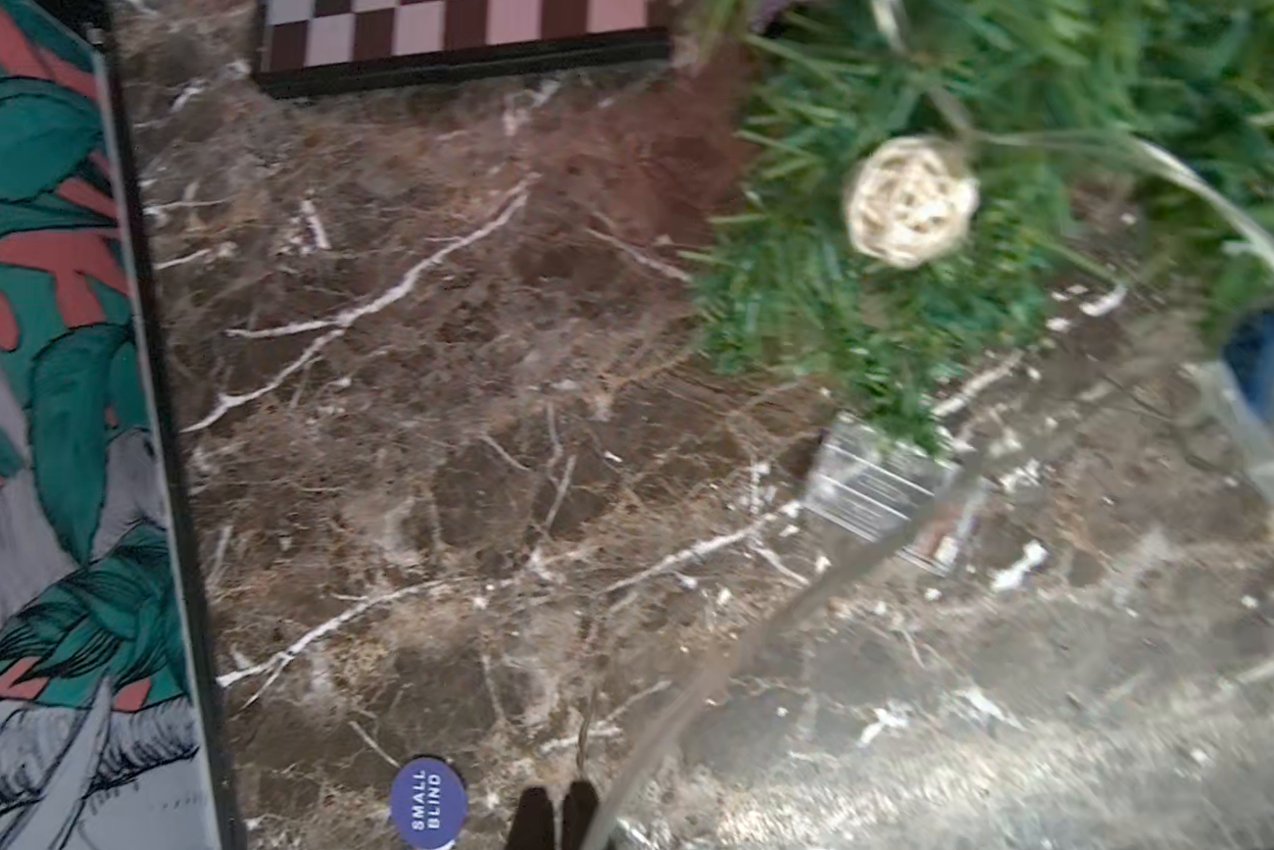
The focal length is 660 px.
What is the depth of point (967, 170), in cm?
15.6
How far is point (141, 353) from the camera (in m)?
0.54
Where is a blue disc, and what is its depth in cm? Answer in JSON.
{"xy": [427, 804], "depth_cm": 38.6}
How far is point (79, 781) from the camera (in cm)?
39.0
